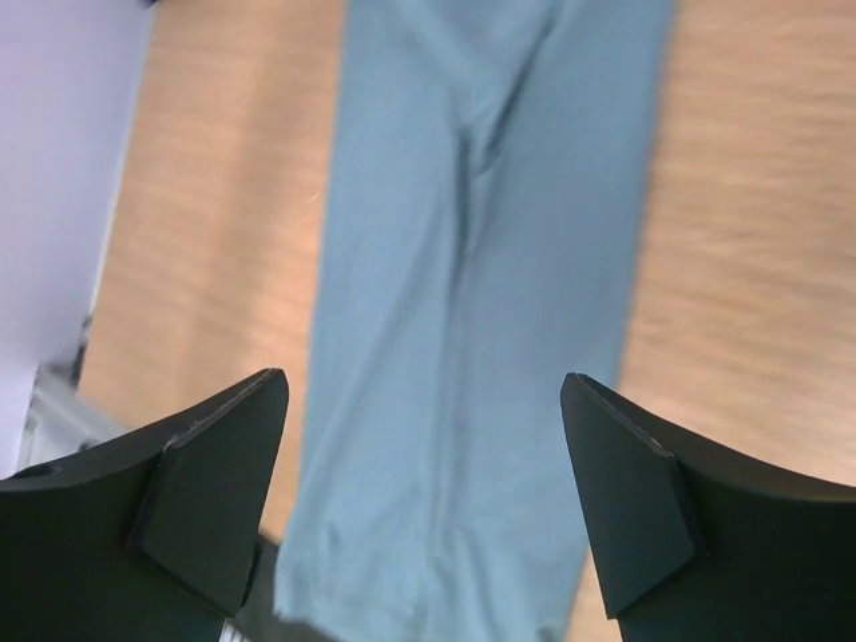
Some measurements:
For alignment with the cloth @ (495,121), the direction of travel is right.
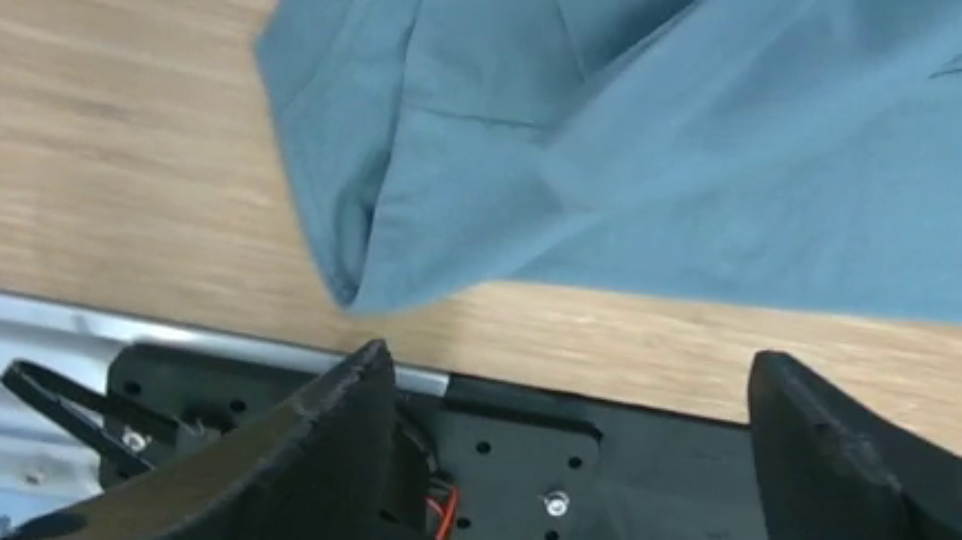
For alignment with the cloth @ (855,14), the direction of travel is right.
